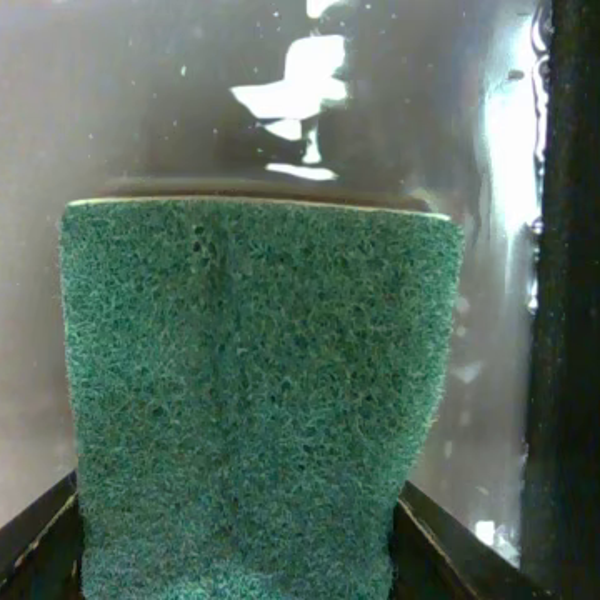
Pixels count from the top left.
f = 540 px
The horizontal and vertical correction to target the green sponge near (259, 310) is zero centimetres to the right and four centimetres up.
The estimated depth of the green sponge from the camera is seven centimetres.
